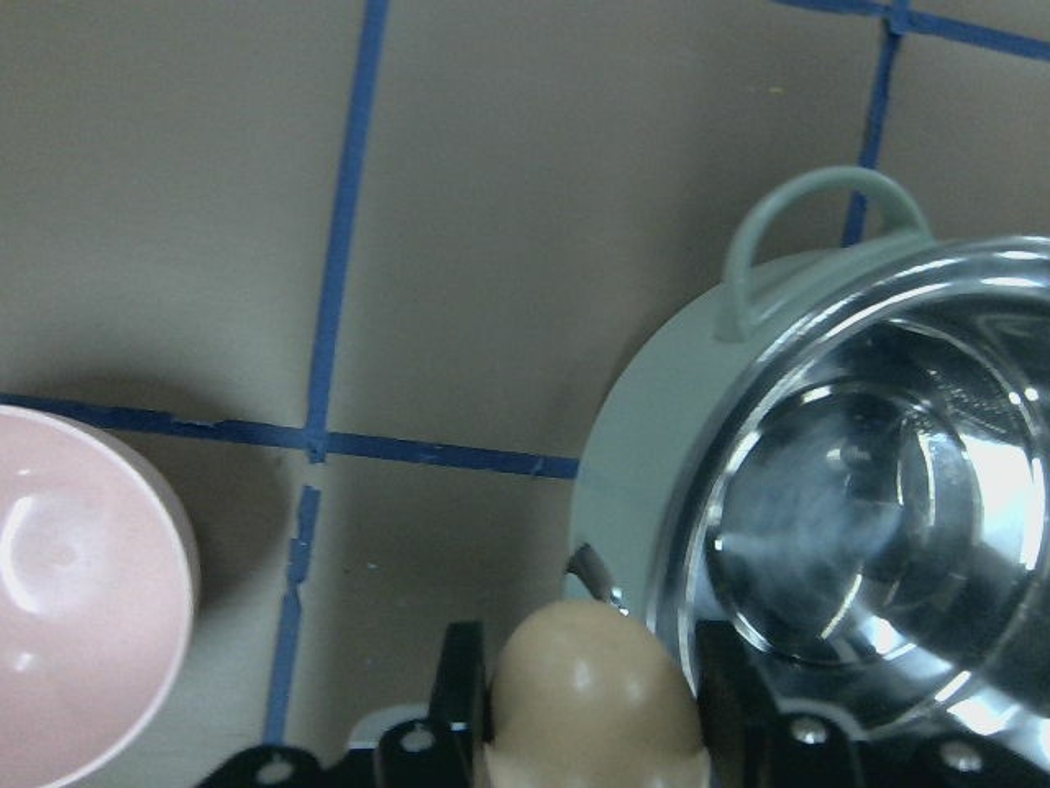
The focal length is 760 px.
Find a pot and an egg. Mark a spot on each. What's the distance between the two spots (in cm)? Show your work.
Pot: at (814, 460), depth ≈ 34.4 cm
Egg: at (593, 698), depth ≈ 13.7 cm
Offset in the image plane ≈ 12.0 cm
Depth offset = 34.4 - 13.7 = 20.7 cm
Distance = √(offset in the image plane² + depth offset²) = √(12.0² + 20.7²) = 23.9 cm
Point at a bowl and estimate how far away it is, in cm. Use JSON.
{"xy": [100, 575], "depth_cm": 33.2}
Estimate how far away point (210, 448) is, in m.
0.342
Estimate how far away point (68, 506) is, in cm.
33.0
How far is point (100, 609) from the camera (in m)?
0.330
